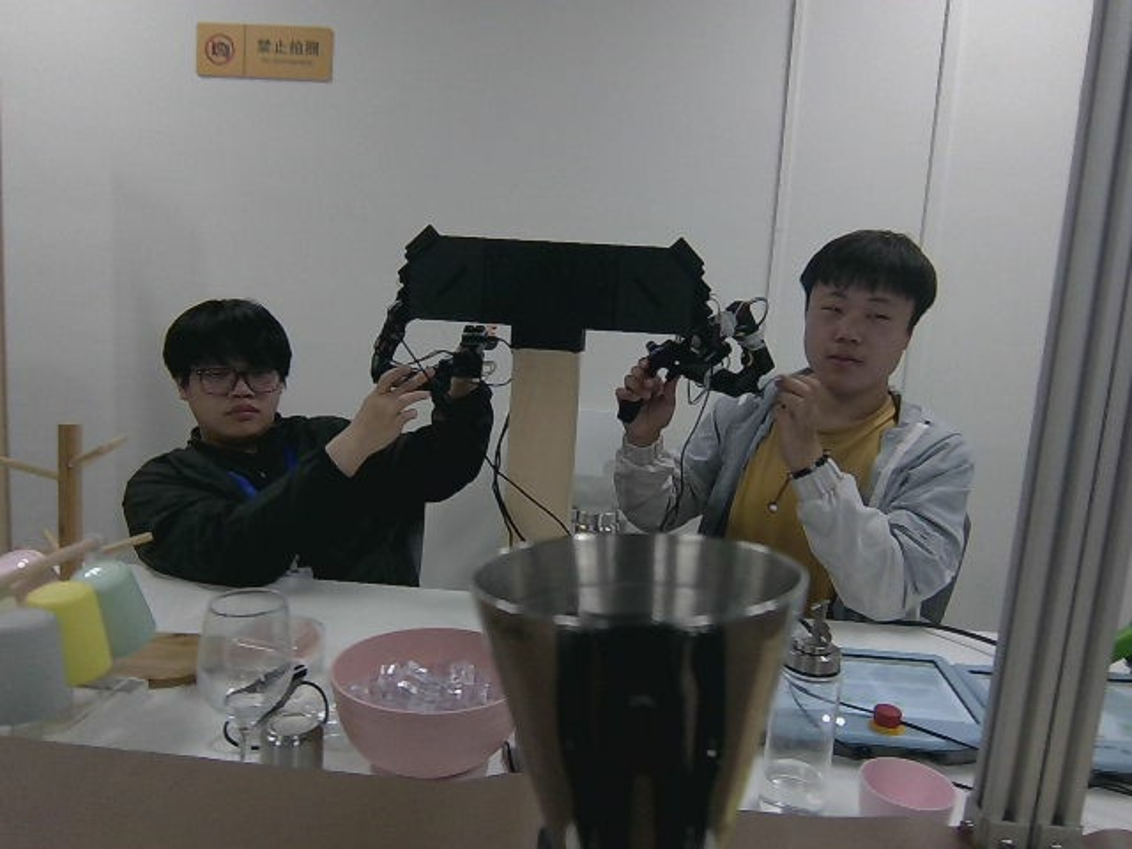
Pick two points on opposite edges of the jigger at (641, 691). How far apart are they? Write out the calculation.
Physical size ≈ 6.9 cm
Endpoints: (504, 691), (773, 691)
Size in the image = 773 − 504 = 269 px
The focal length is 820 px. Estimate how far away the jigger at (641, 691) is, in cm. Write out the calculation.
Distance = focal length × physical size ÷ size in the image = 820 × 6.9 ÷ 269 = 21.0 cm
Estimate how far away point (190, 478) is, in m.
1.353
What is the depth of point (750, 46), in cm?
233.3
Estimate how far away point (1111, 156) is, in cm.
49.8
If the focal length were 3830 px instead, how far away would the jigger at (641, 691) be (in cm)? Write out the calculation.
Distance = focal length × physical size ÷ size in the image = 3830 × 6.9 ÷ 269 = 98.2 cm
